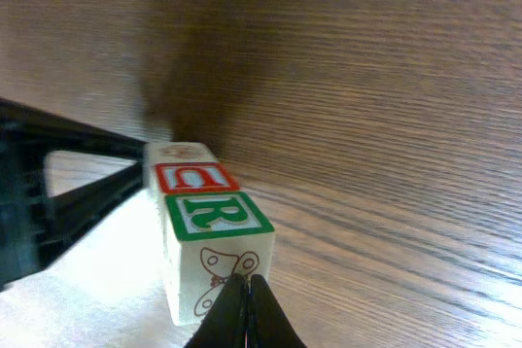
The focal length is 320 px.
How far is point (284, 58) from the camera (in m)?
0.139
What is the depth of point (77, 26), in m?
0.188
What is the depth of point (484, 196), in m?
0.120
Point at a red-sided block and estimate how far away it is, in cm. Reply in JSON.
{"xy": [185, 178], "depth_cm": 12.6}
